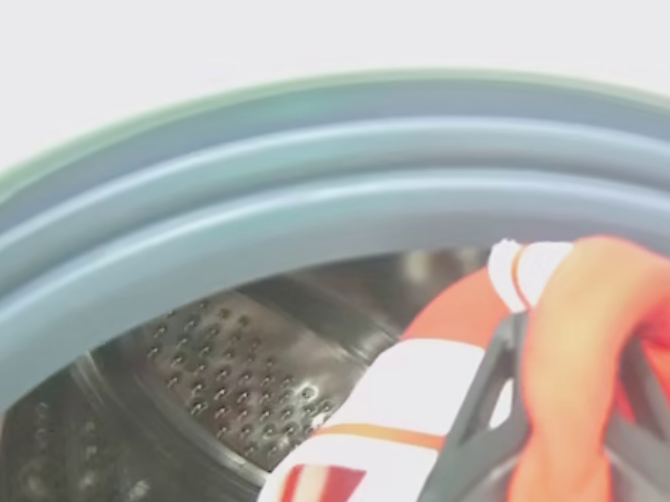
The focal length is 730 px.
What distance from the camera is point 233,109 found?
14.5 cm

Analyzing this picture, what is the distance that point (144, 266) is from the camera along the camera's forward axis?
0.154 m

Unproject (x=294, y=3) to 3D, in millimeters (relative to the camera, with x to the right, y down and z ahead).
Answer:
(-6, -42, 136)

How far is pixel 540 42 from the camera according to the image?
0.129 m

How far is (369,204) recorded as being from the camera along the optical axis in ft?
0.469

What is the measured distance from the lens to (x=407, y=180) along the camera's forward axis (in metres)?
0.140

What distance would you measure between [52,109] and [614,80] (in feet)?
0.327

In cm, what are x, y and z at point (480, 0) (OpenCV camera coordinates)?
(2.5, -4.4, 12.9)

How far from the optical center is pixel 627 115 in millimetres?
130

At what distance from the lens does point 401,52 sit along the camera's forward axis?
135mm

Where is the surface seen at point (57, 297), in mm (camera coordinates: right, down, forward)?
(-49, 9, 158)

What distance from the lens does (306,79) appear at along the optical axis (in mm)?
140

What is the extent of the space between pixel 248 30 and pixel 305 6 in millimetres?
11

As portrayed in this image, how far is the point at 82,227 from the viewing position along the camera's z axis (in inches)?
6.10
